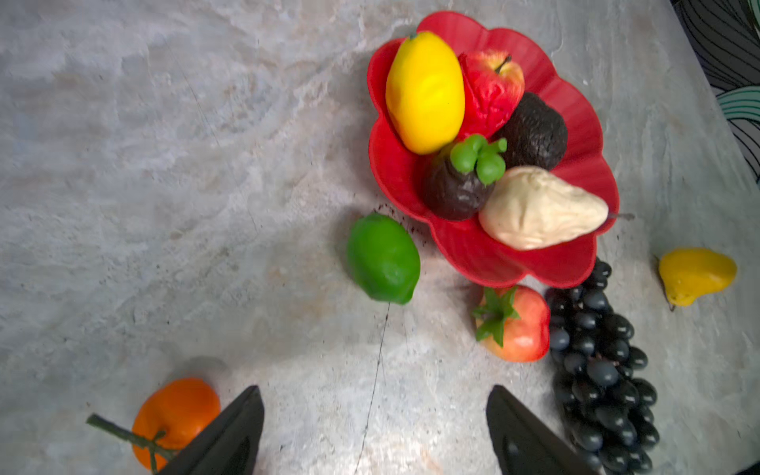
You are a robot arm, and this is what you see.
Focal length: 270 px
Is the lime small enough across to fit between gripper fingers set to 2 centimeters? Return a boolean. False
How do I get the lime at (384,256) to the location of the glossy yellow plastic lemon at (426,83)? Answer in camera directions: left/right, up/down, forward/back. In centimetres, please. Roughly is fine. Right 3 centimeters; up 12 centimeters; forward 1 centimeter.
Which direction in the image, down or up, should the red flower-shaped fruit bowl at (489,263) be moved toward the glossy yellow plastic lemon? Up.
